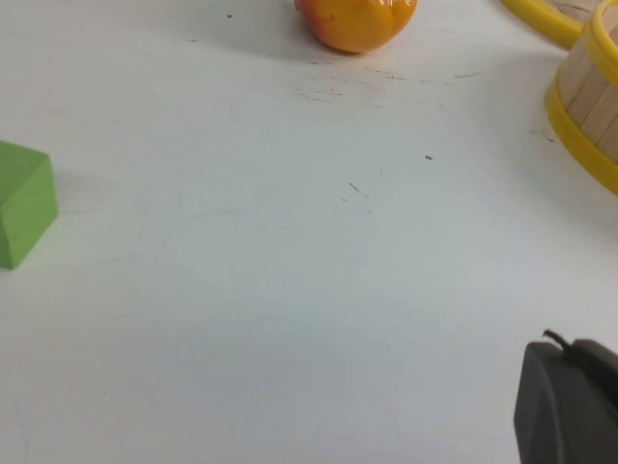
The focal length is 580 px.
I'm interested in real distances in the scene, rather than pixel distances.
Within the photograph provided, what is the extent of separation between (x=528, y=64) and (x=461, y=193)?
0.650ft

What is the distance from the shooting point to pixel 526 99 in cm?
42.4

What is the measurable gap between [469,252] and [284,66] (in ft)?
0.58

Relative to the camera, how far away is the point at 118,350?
8.72 inches

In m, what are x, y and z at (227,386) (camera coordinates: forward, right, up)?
(0.220, -0.031, -0.058)

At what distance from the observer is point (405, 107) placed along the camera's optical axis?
381mm

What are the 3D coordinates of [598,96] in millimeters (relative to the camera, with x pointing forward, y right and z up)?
(366, 184, 86)

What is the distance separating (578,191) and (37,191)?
30.1 cm

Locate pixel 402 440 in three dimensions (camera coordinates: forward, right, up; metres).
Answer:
(0.219, 0.036, -0.079)

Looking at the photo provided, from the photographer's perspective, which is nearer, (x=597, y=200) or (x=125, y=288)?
(x=125, y=288)

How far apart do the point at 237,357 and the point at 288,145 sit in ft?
0.46

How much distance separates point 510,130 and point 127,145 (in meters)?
0.25

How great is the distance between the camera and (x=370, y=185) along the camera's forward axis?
0.32 meters

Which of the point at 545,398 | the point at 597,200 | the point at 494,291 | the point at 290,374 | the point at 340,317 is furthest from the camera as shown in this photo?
the point at 597,200

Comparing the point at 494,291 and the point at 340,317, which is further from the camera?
the point at 494,291

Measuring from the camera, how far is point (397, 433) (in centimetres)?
22.0

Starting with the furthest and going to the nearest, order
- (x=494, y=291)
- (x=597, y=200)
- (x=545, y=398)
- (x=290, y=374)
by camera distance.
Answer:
(x=597, y=200) → (x=494, y=291) → (x=290, y=374) → (x=545, y=398)

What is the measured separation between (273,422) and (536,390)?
0.13 m

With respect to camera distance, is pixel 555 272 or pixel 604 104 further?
pixel 604 104

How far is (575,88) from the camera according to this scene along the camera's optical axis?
1.274 feet

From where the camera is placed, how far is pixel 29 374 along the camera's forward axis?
0.21 meters

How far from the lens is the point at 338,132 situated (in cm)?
34.5

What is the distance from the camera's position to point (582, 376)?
98mm
